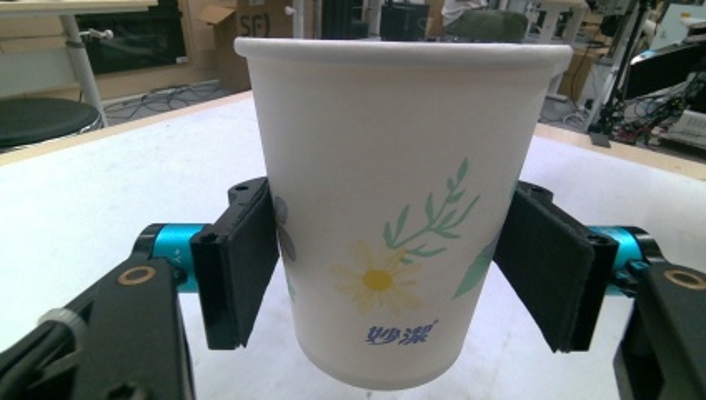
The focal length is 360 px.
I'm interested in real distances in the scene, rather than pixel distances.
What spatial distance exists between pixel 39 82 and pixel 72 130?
863 millimetres

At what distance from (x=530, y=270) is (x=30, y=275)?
233mm

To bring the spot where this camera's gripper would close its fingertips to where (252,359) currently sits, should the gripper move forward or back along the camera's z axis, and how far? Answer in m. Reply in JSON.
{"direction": "forward", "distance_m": 0.042}

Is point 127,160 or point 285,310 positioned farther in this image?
point 127,160

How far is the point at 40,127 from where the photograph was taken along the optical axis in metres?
0.833

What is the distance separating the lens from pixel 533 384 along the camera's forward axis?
0.510ft

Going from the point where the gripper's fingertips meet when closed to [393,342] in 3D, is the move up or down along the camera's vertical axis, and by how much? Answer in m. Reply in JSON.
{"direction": "down", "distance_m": 0.027}

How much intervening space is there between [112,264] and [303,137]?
7.17 inches

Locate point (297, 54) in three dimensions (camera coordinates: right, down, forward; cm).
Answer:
(-0.9, -2.5, 6.1)

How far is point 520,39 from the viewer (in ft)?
8.548

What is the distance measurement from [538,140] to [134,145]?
0.413 meters

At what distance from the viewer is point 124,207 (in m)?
0.240

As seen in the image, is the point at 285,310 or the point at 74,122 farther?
the point at 74,122

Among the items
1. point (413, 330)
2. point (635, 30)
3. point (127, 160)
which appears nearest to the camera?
point (413, 330)

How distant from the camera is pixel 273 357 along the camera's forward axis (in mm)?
157

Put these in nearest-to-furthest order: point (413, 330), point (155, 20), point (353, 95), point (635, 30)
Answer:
point (353, 95), point (413, 330), point (635, 30), point (155, 20)

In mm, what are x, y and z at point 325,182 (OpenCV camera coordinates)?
(-5, -3, 72)

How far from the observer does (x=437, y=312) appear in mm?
85

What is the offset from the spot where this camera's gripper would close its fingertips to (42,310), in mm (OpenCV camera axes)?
(-155, 45, 55)

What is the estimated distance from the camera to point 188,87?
2495mm

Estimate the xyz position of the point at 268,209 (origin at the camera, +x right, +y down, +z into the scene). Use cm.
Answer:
(-2.2, 0.2, 9.3)

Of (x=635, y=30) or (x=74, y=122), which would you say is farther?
(x=635, y=30)

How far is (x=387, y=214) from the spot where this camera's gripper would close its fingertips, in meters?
0.043

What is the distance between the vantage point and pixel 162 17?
2.275 meters

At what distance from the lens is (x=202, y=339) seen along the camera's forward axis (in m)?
0.162

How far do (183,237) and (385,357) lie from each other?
0.056m

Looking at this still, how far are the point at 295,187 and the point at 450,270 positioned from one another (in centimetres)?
3.9
